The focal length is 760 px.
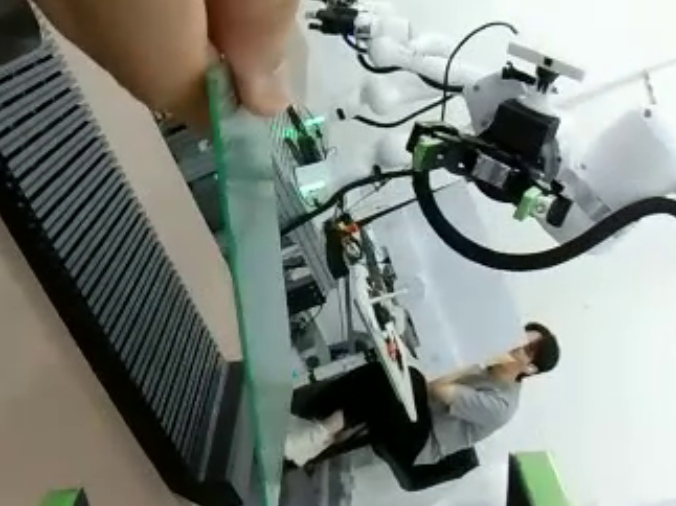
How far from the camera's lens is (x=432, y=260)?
2592mm

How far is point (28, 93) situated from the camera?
20.34 inches

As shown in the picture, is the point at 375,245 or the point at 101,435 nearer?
the point at 101,435

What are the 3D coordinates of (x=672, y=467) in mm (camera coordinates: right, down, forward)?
(1696, 1038, 3446)

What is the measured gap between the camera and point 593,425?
3.818 meters

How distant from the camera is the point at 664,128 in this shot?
0.744 metres

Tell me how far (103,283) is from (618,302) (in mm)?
4372

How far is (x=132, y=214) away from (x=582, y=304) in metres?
4.295

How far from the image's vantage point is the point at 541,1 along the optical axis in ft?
12.990

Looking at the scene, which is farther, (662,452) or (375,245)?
(662,452)

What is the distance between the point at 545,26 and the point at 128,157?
3.772 meters

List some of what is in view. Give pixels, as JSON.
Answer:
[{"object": "larger PCB", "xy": [245, 325]}]

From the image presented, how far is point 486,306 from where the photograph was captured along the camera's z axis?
101.83 inches

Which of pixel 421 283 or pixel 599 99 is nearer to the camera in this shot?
pixel 421 283

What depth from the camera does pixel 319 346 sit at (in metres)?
2.927

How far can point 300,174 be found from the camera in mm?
2467

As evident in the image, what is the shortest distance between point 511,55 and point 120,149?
1.251ft

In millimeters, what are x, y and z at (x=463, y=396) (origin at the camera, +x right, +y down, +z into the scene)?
(531, 589, 3102)
